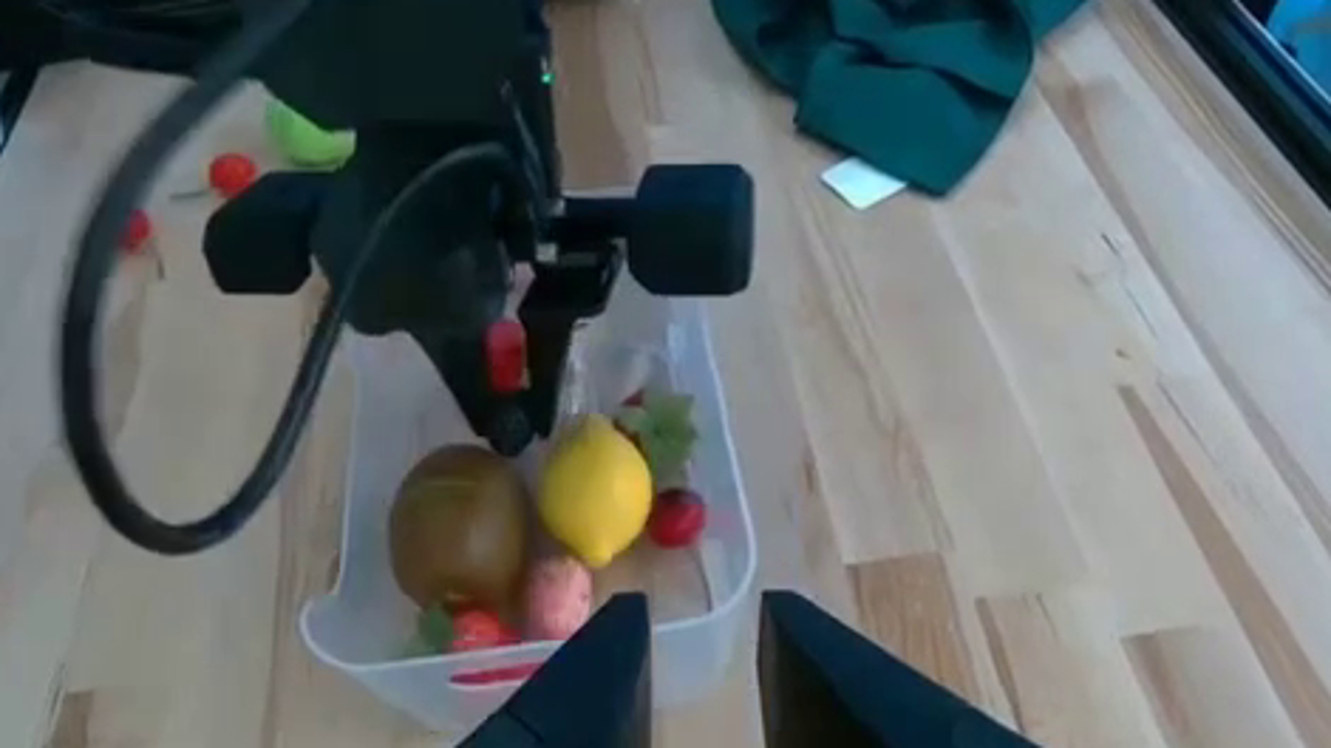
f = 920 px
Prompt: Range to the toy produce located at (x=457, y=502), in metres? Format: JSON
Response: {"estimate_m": 0.326}

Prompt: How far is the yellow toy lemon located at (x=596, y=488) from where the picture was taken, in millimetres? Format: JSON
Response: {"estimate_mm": 323}

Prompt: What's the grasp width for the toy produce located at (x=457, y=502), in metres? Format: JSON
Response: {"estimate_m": 0.050}

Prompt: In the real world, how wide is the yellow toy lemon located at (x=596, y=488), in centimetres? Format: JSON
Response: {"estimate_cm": 4.2}

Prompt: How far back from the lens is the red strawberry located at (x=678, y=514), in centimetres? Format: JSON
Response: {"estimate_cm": 35.1}

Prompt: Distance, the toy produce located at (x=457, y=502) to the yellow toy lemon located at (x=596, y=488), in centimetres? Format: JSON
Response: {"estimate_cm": 5.0}

